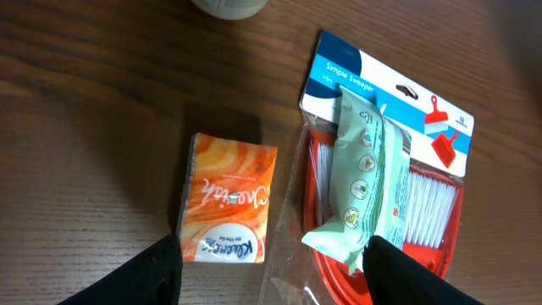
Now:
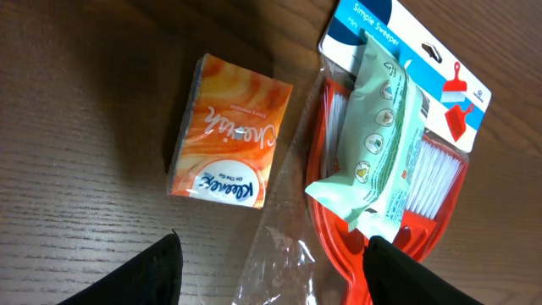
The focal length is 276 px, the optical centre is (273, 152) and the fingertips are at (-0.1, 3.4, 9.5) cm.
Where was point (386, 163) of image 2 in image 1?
[375, 204]
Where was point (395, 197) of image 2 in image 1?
[391, 235]
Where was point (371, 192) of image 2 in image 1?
[363, 236]
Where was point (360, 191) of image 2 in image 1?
[353, 236]
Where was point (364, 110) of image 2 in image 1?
[348, 158]
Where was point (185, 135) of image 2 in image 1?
[186, 206]
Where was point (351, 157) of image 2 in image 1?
[341, 204]
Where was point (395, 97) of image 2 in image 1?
[375, 142]
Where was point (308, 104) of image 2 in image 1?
[297, 157]
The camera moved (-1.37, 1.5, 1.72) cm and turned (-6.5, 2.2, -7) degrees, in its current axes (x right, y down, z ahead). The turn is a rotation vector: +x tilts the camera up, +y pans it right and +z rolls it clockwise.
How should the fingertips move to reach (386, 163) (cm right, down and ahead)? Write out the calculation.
In image 1: (375, 204)
Lens distortion: small
With the camera's turn undone = (375, 204) rotated by (6.5, -2.2, 7) degrees = (357, 183)
Parallax in x = 357 − 386 = -29 px
Pixels from centre = 357 − 273 = 84 px
Depth = (focal length × move right − pixels from centre × move ahead) / parallax = (276 × (-1.37) − 84 × 1.72) / (-29) = (-378.12 − 144.48) / (-29) = -522.6 / (-29) = 18.0 cm
Right of the camera = (x − centre x) × depth / focal length = (386 − 273) × 18.0 / 276 = 7.4 cm
Down from the camera = (y − centre y) × depth / focal length = (163 − 152) × 18.0 / 276 = 0.7 cm
Offset = (right, down, depth) − fingertips = (7.4, 0.7, 18.0) − (-0.1, 3.4, 9.5) = (7.5, -2.7, 8.5) cm
If I closed now, would that point be between the fingertips? no
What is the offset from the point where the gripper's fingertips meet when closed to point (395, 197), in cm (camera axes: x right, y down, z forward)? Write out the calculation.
In image 1: (391, 235)
Lens distortion: small
With the camera's turn undone = (391, 235) rotated by (6.5, -2.2, 7) degrees = (367, 213)
Parallax in x = 367 − 395 = -28 px
Pixels from centre = 367 − 273 = 94 px
Depth = (focal length × move right − pixels from centre × move ahead) / parallax = (276 × (-1.37) − 94 × 1.72) / (-28) = (-378.12 − 161.68) / (-28) = -539.8 / (-28) = 19.3 cm
Right of the camera = (x − centre x) × depth / focal length = (395 − 273) × 19.3 / 276 = 8.5 cm
Down from the camera = (y − centre y) × depth / focal length = (197 − 152) × 19.3 / 276 = 3.1 cm
Offset = (right, down, depth) − fingertips = (8.5, 3.1, 19.3) − (-0.1, 3.4, 9.5) = (8.6, -0.3, 9.8) cm
If I closed now, would that point be between the fingertips? no
